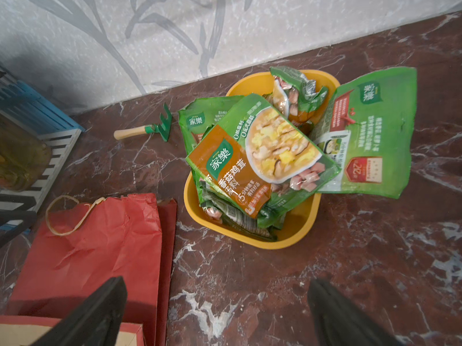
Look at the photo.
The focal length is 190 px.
Input: What's the left-right and up-down distance between where the gripper is pointing and the shallow yellow plastic tub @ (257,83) (centimeters)?
Output: Centering the claw on the shallow yellow plastic tub means moving it 6.7 centimeters right and 7.0 centimeters up.
Input: how far do the fingers have to go forward to get to the packet @ (363,132)
(Unit: centimeters)
Output: Ignoring sideways offset, the packet @ (363,132) is ahead of the fingertips along the gripper's pointing direction by 12.2 centimeters.
Input: To get my fingers lined up with the bag @ (114,244), which way and how far do I move sideways (centimeters)?
Output: For the fingers to line up with the bag @ (114,244), the hand should shift 16.8 centimeters left.
